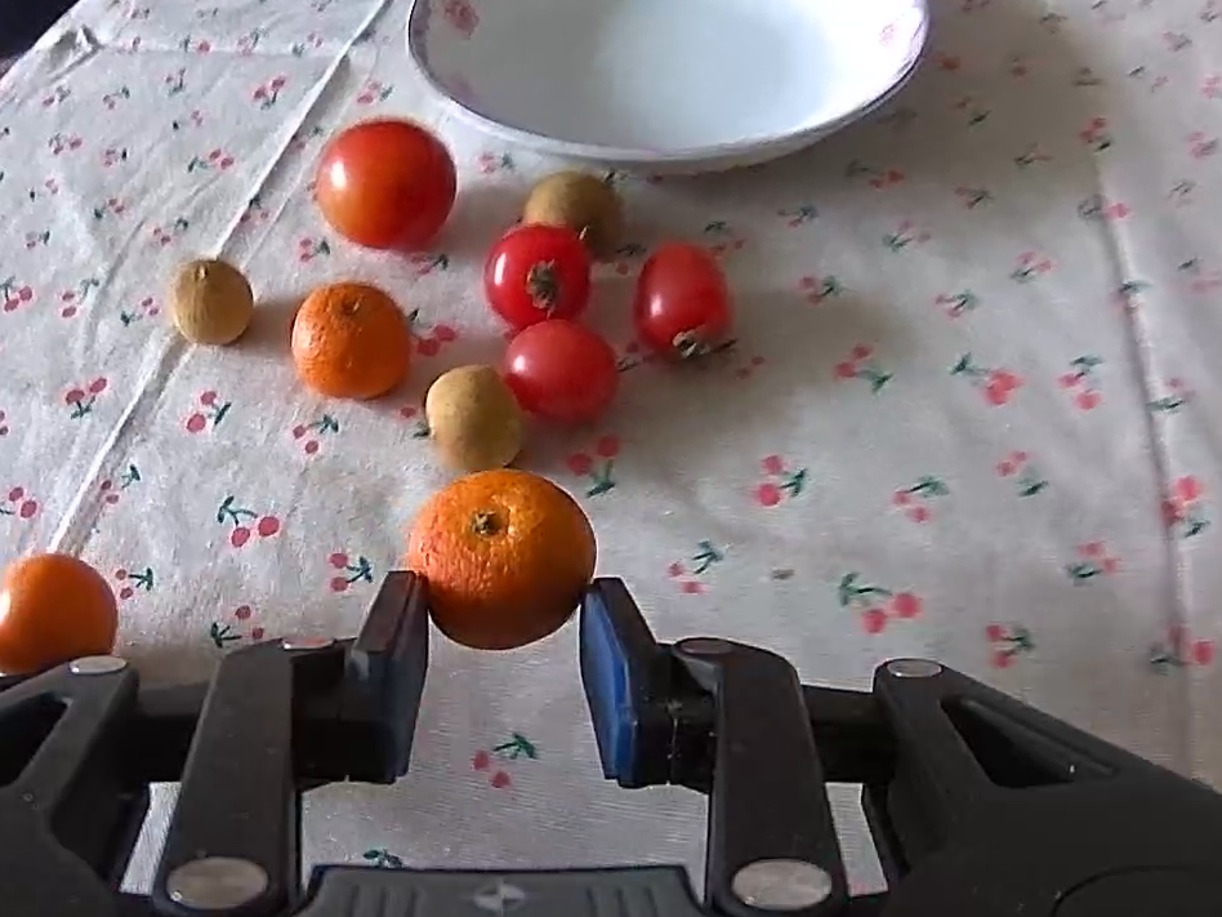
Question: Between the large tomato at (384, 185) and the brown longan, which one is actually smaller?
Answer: The brown longan

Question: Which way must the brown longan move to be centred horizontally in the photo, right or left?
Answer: Right

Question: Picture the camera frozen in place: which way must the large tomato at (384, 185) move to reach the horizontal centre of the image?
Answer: Right

